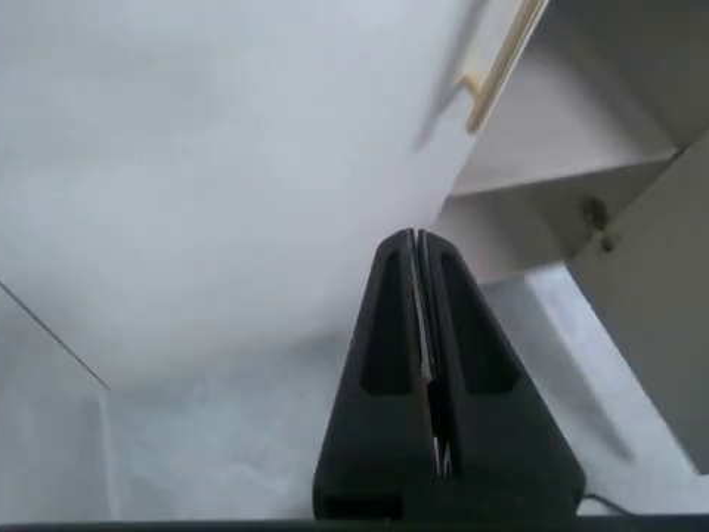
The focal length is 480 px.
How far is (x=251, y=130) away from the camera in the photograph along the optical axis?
0.321 meters

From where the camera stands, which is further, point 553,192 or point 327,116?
point 553,192

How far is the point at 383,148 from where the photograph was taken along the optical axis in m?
0.385

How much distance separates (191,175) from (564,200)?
676mm

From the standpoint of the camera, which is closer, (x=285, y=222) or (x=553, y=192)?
(x=285, y=222)

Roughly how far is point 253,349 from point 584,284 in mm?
555

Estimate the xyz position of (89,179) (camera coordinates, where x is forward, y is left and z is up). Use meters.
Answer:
(0.311, 0.165, 0.054)

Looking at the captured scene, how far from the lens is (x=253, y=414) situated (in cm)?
74.4

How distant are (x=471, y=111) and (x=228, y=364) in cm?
56.8

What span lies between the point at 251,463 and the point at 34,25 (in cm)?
63.0

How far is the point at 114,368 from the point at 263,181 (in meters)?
0.343

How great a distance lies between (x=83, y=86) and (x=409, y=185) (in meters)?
0.269

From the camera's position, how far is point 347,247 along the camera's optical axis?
0.508m

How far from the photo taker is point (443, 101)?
0.358 m

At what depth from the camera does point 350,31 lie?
0.277 meters

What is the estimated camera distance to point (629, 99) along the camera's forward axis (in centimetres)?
65.8

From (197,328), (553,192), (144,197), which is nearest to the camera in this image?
(144,197)

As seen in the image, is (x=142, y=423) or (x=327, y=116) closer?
(x=327, y=116)

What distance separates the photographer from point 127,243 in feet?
1.247

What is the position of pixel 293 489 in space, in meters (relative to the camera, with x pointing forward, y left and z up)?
(0.710, 0.089, -0.329)

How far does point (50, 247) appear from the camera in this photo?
35.4cm

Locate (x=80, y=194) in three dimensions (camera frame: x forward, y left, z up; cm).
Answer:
(32.0, 17.6, 4.6)

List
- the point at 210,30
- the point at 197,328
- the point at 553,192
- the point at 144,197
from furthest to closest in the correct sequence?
the point at 553,192
the point at 197,328
the point at 144,197
the point at 210,30
